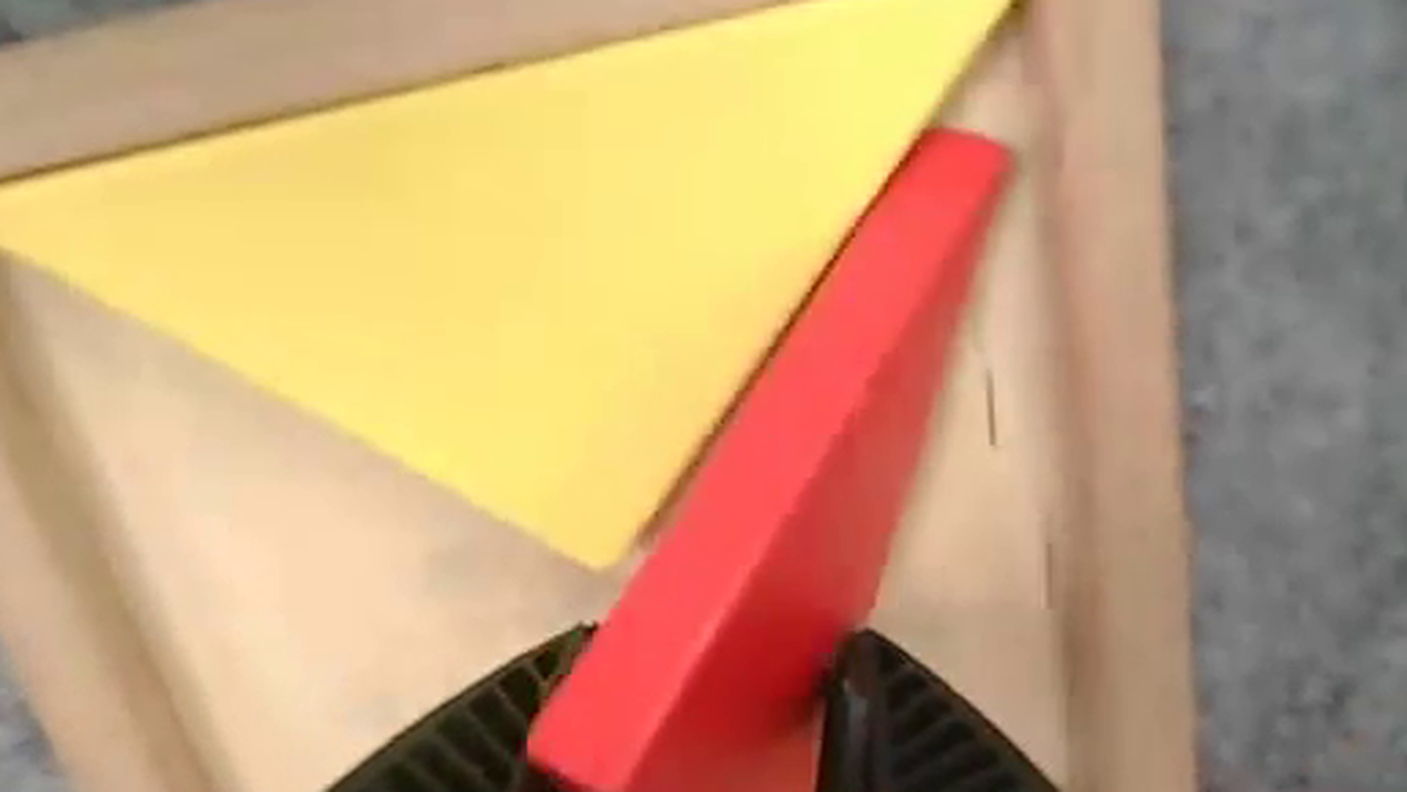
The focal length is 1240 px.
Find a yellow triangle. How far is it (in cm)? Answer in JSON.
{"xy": [520, 274], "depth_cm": 11.9}
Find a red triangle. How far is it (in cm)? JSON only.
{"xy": [616, 730], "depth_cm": 10.0}
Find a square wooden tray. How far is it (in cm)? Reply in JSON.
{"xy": [228, 599], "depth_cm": 13.8}
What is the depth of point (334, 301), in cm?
11.9
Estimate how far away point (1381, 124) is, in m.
0.13
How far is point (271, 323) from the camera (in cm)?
11.9
